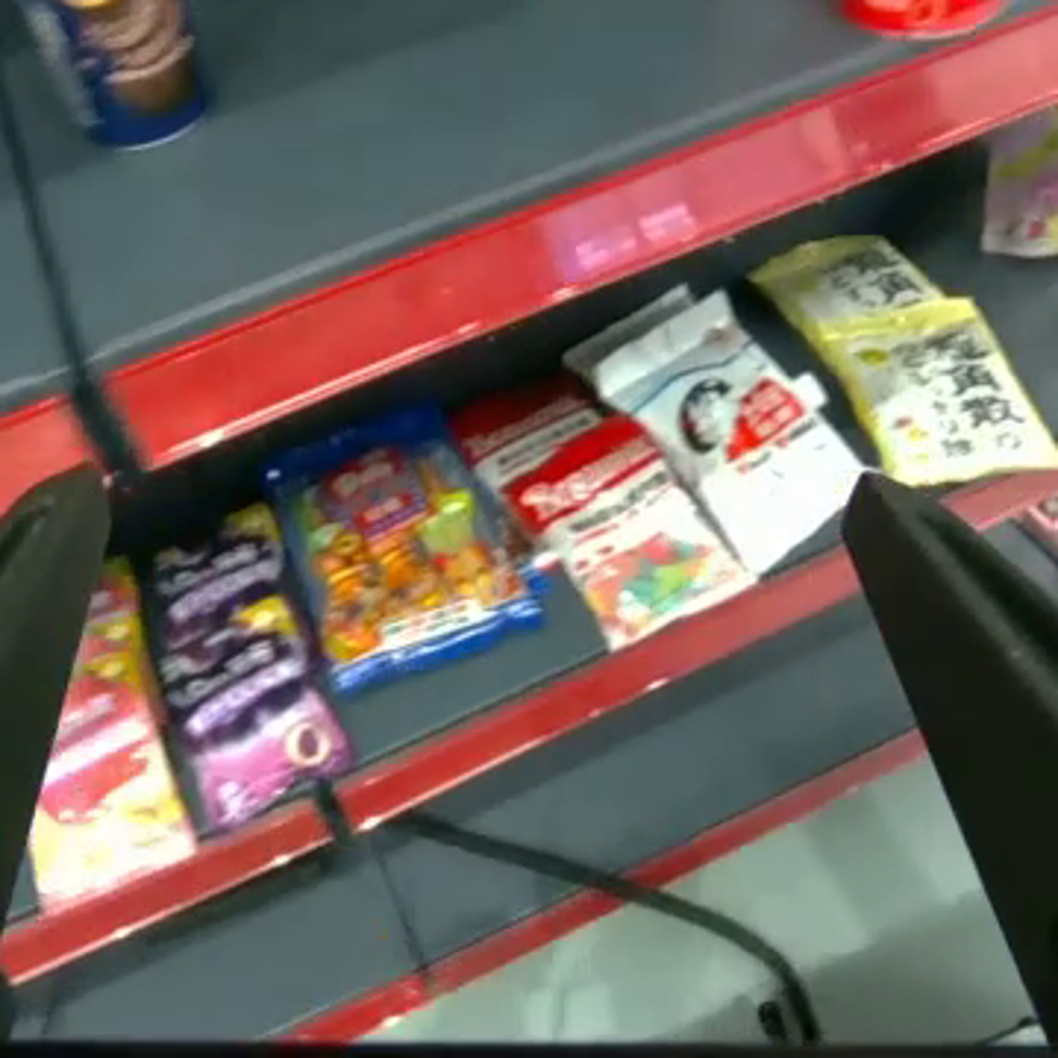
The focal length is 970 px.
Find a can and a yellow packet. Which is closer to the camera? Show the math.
Can: at (113, 42), depth ≈ 41.9 cm
Yellow packet: at (918, 362), depth ≈ 81.3 cm
Comparison: 41.9 < 81.3
Answer: can
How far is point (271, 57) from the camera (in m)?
0.489
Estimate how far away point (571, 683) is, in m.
0.720
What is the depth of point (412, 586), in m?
0.745
